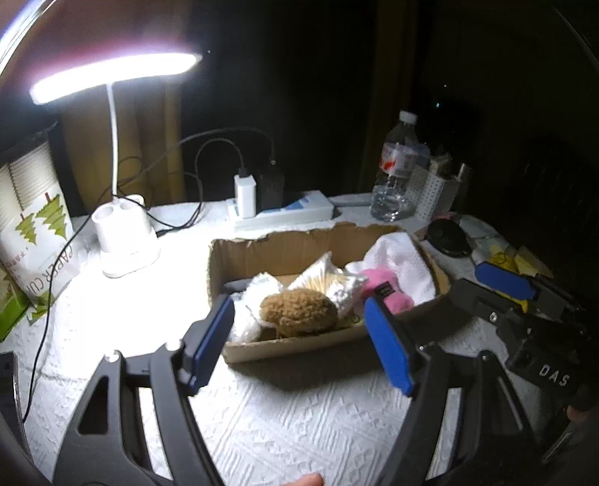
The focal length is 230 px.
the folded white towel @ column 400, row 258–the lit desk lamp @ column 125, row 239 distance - 38.1 centimeters
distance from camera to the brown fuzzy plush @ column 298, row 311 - 16.2 centimeters
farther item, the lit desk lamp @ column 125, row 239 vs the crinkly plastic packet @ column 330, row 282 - The lit desk lamp
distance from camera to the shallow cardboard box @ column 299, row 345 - 18.9 centimeters
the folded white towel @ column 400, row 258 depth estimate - 25.4 centimeters
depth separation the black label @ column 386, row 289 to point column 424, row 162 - 17.9 centimeters
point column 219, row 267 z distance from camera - 25.4 centimeters
